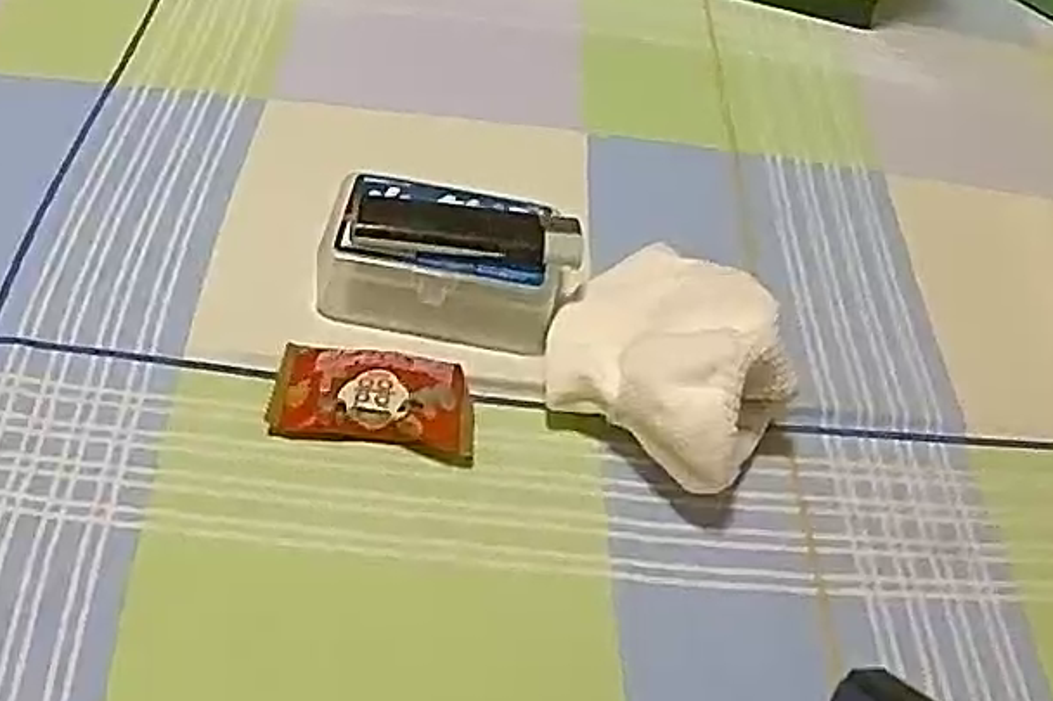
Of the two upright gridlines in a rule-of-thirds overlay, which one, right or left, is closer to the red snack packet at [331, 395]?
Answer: left
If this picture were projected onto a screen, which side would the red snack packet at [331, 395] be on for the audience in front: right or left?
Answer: left
